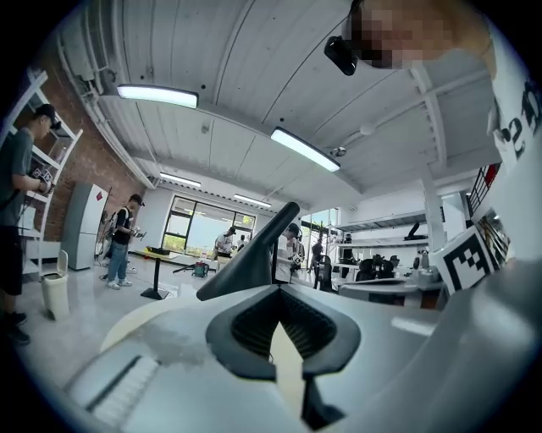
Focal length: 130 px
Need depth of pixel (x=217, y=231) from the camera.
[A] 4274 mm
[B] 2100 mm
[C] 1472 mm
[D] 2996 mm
[A]
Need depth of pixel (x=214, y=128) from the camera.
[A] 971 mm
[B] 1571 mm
[B]
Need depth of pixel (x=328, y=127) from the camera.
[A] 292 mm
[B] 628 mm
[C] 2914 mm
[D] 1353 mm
[D]
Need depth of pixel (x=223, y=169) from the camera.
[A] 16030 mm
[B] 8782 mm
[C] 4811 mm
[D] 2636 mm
[D]
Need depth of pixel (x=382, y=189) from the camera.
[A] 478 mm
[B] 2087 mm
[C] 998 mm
[B]
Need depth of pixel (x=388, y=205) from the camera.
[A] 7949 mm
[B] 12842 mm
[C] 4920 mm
[C]
